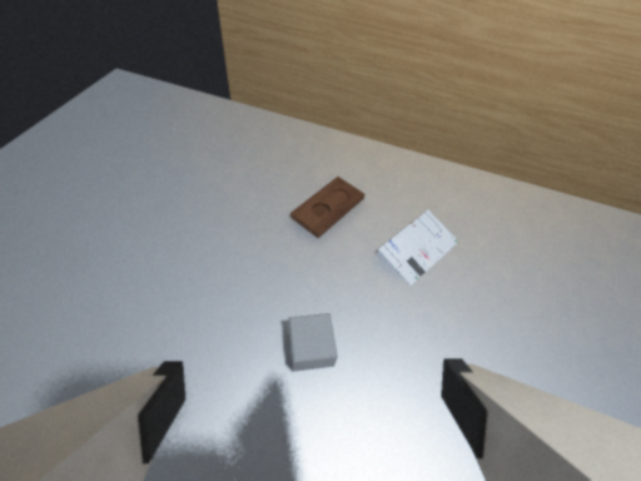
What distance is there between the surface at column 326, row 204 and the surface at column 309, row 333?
17 centimetres
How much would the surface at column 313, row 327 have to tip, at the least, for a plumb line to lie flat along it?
90 deg
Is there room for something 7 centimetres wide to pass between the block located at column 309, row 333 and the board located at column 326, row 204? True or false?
true
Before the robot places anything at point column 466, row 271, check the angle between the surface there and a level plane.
0 deg
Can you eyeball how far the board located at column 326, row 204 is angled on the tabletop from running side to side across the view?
49 deg
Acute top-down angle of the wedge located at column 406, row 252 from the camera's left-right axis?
43 deg
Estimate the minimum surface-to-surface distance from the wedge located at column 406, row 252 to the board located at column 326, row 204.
6 centimetres
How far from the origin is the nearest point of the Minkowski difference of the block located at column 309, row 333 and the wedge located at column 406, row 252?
10 centimetres
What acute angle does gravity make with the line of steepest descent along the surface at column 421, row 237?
77 deg
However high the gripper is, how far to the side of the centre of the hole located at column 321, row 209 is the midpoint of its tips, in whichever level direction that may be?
25 centimetres
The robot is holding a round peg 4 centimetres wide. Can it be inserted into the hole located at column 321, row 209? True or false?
false
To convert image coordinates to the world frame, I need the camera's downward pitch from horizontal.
54 deg
